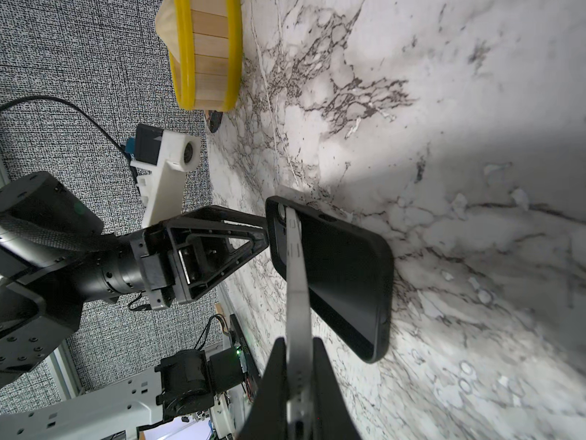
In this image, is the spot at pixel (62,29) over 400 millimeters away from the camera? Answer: yep
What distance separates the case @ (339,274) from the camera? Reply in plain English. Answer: The distance between the lens and the case @ (339,274) is 154 millimeters.
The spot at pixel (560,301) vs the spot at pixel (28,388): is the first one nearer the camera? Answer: yep
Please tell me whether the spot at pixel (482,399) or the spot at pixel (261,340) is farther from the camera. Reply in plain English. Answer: Of the spot at pixel (482,399) and the spot at pixel (261,340), the one farther from the camera is the spot at pixel (261,340).
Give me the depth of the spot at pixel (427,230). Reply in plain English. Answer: From where the picture was taken, the spot at pixel (427,230) is about 107 millimeters away.
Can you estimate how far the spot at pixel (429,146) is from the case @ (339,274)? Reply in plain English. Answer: The case @ (339,274) and the spot at pixel (429,146) sit about 86 millimeters from each other.
